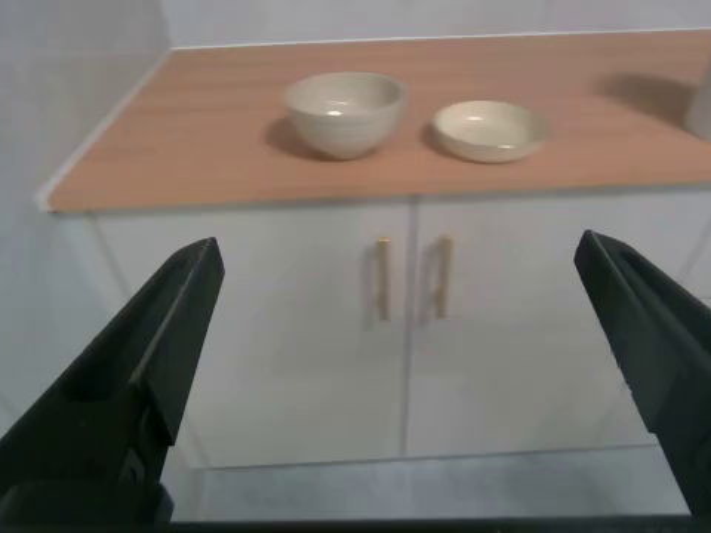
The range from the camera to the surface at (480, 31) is 97.8 cm.
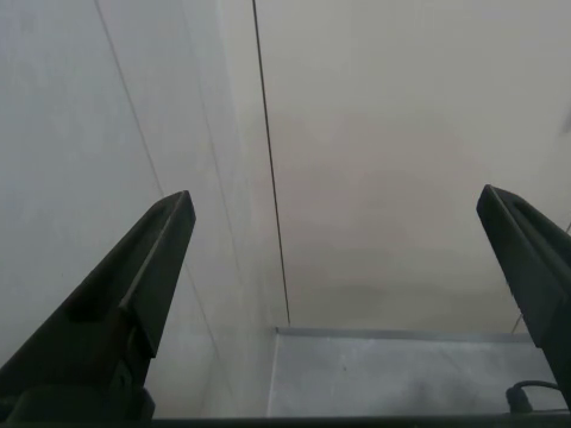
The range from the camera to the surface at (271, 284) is 61.4 cm.
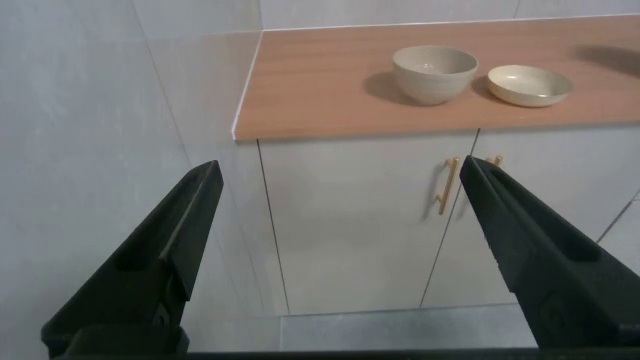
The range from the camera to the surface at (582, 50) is 82.3 cm.
